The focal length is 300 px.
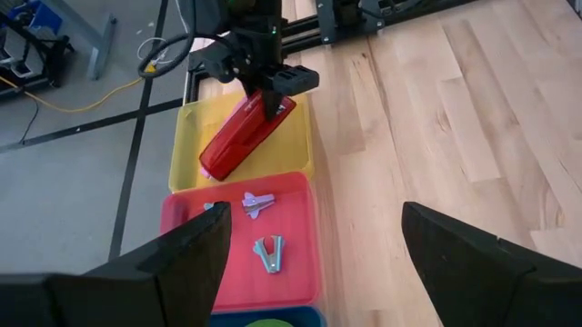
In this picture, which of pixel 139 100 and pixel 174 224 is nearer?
pixel 174 224

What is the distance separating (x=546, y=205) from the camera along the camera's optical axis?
391 millimetres

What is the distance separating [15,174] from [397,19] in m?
2.740

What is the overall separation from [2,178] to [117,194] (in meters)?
1.145

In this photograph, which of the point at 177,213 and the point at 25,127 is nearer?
the point at 177,213

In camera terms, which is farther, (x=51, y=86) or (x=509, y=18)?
(x=51, y=86)

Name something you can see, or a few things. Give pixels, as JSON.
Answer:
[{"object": "tape roll", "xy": [265, 322]}]

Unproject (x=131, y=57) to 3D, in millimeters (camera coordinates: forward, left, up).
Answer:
(2351, 1306, 879)

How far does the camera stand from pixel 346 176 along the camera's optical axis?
0.490 meters

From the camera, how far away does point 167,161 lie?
1.774 meters

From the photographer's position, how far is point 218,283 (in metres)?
0.093

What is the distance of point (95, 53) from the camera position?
242.3 cm

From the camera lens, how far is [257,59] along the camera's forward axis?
385mm

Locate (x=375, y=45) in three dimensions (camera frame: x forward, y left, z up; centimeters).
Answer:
(58.4, -16.3, 24.1)

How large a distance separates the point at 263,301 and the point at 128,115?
203.5cm

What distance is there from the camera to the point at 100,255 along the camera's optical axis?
1.621 metres

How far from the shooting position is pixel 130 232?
64.09 inches
